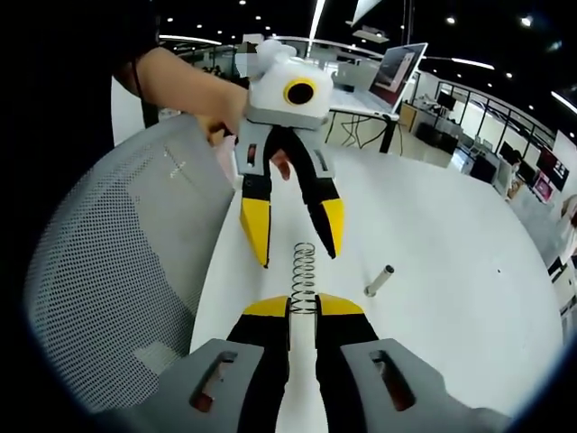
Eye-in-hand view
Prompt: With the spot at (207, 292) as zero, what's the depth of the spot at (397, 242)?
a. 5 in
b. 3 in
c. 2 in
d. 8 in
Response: b. 3 in

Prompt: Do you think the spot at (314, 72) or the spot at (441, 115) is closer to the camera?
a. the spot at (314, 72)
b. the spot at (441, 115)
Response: a. the spot at (314, 72)

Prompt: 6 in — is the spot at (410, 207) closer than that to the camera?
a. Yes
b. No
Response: b. No

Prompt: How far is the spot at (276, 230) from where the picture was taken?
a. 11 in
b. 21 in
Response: a. 11 in

